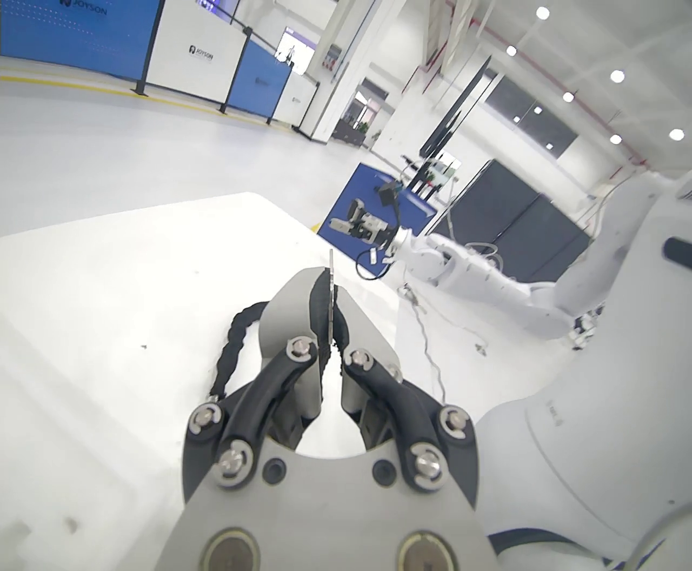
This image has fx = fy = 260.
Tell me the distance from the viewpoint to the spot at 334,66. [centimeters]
452.5
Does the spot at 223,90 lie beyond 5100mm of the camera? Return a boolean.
false
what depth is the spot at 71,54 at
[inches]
74.6
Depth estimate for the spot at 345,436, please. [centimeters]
36.6
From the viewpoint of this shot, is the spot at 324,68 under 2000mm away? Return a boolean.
false
